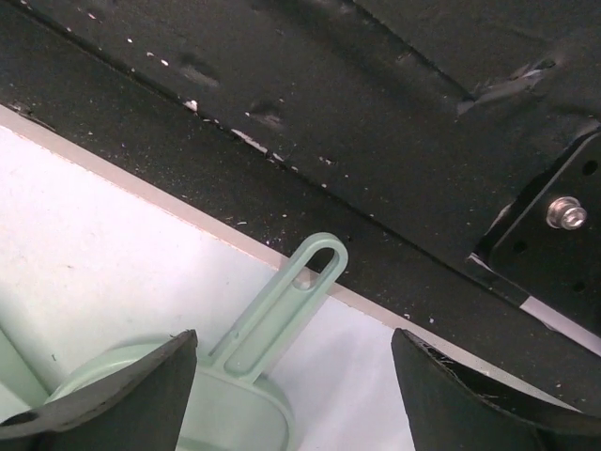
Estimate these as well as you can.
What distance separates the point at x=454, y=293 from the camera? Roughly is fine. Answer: Roughly 18 cm.
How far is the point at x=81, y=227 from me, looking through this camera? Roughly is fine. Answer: Looks like 15 cm.
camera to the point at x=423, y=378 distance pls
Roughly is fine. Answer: Approximately 10 cm.
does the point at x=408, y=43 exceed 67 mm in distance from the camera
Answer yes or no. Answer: yes
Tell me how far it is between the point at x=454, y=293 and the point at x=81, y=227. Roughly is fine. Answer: Around 18 cm, point to point.
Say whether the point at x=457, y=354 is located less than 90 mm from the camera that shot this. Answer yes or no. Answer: no
